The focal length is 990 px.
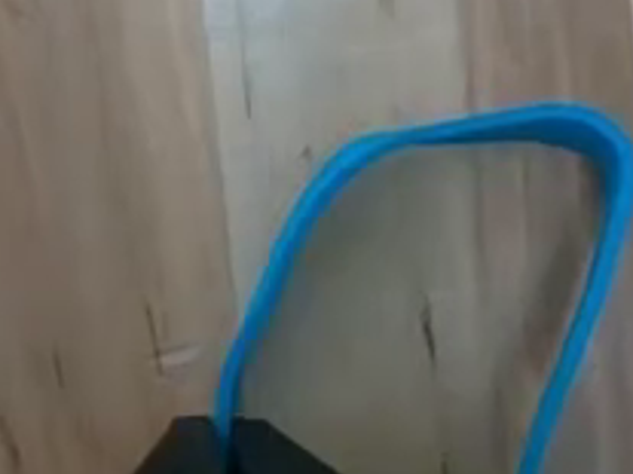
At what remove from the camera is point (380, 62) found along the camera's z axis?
97 mm

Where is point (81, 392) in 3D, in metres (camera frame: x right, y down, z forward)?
(-0.024, 0.016, 0.097)

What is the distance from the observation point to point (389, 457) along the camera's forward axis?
9.8cm

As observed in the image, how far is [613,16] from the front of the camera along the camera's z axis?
3.85 inches

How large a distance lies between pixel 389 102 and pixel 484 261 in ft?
0.057

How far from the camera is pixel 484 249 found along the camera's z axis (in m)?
0.097

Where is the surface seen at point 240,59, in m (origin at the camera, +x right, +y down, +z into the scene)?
(-0.008, -0.017, 0.097)

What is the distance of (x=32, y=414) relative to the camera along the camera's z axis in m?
0.096

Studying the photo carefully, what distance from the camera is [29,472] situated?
0.096 m

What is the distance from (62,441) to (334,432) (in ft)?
0.089

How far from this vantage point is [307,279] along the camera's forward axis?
0.097 meters

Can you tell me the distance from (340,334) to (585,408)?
0.077ft

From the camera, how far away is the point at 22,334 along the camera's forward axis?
9.6 centimetres

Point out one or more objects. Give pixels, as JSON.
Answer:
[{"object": "blue band", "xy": [527, 334]}]
